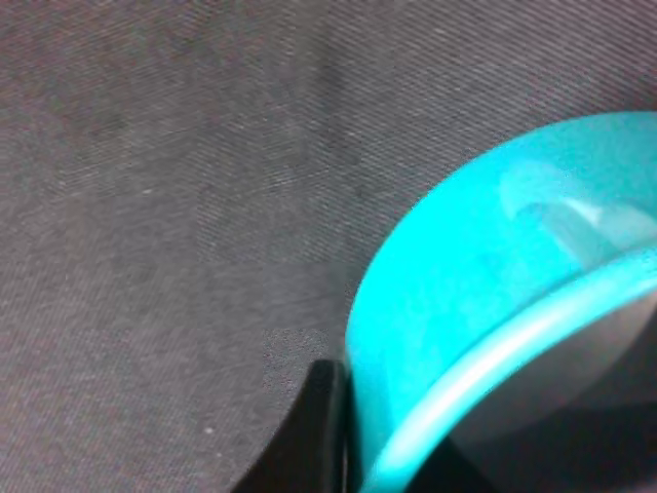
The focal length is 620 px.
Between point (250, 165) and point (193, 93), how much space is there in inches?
1.17

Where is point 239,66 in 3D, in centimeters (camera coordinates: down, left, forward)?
(-5.8, 2.9, 20.4)

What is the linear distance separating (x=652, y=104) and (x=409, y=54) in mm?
76

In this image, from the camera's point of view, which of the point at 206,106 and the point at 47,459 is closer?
the point at 206,106

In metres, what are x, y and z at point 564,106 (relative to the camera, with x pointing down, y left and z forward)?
(-0.043, -0.074, 0.196)

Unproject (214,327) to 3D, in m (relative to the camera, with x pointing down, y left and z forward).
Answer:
(0.031, 0.042, 0.230)

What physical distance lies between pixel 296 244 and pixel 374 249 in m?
0.027

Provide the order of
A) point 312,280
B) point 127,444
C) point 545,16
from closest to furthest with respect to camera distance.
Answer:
1. point 545,16
2. point 312,280
3. point 127,444

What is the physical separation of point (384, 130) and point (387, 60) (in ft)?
0.072

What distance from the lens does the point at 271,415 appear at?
23.8cm

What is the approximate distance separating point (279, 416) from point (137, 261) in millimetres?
79

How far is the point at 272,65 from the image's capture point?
0.202 metres

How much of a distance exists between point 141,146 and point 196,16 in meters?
0.047

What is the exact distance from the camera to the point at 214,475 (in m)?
0.248

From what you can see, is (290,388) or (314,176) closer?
(314,176)

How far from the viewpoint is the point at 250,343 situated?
0.231 meters

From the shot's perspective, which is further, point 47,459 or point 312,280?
point 47,459

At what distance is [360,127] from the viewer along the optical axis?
20.4 cm

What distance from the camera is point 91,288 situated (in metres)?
0.231

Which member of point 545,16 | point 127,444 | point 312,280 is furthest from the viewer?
point 127,444

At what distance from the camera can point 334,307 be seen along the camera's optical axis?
0.223 meters

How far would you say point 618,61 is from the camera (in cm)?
19.2

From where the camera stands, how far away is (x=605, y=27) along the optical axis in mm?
189
